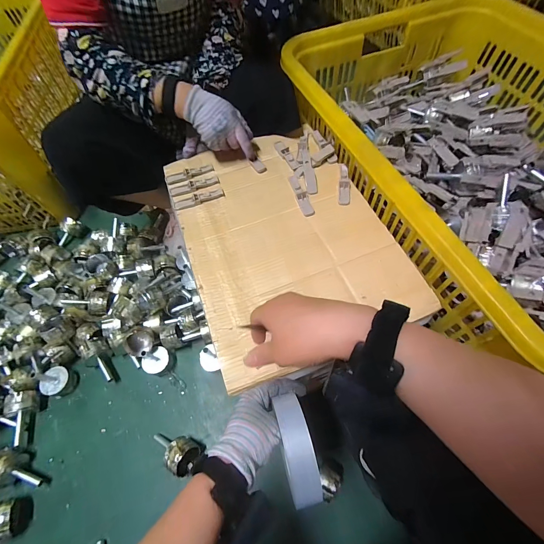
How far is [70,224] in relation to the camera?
2.967ft

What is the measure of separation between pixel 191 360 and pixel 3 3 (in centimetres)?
150.1

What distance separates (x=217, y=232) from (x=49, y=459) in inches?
25.05

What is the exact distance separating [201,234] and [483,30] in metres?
0.920

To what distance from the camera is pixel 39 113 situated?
2.760ft

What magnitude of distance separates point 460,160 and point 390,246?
12.39 inches

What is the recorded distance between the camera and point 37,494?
604 mm

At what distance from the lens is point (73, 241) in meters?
0.943

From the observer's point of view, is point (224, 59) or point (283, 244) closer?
point (283, 244)

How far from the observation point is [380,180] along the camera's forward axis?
43.7 cm

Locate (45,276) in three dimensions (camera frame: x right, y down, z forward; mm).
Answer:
(-634, 14, 813)

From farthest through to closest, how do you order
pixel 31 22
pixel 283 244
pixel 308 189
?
pixel 31 22 > pixel 308 189 > pixel 283 244

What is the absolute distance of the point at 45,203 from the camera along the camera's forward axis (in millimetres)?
885

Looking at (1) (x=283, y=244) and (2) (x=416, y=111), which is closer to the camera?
(1) (x=283, y=244)

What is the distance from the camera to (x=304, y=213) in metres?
0.555

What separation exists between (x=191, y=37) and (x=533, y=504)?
0.926 metres

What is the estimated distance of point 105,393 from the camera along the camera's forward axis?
0.692m

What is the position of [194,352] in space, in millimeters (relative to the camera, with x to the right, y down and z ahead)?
(-192, 201, 724)

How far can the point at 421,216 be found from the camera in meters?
0.395

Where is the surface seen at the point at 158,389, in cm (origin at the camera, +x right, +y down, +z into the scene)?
(-27.2, 28.2, 69.6)

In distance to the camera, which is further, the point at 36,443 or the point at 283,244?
the point at 36,443

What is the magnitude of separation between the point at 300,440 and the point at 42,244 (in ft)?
3.070

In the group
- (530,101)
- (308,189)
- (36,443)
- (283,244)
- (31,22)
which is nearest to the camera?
(283,244)
